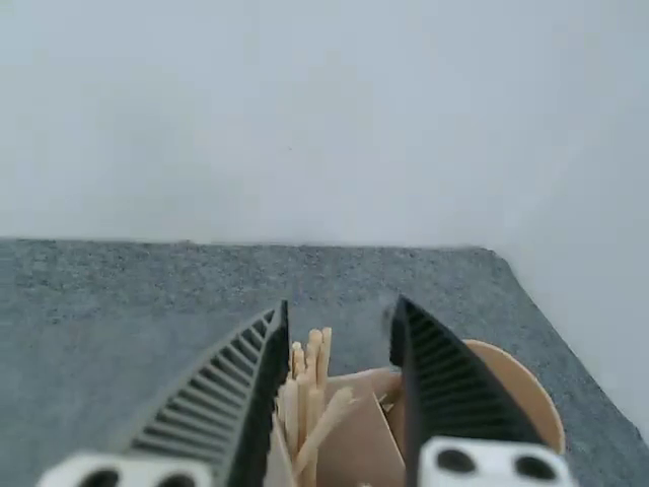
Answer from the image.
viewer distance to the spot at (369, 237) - 24.2 inches
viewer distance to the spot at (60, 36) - 12.5 inches
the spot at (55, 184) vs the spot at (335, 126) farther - the spot at (335, 126)
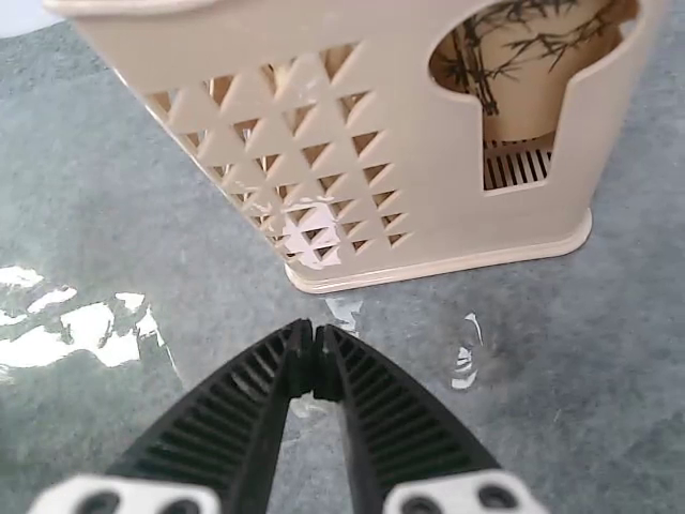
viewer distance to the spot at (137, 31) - 4.2 inches
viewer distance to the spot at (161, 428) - 3.6 inches
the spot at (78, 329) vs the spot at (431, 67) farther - the spot at (78, 329)
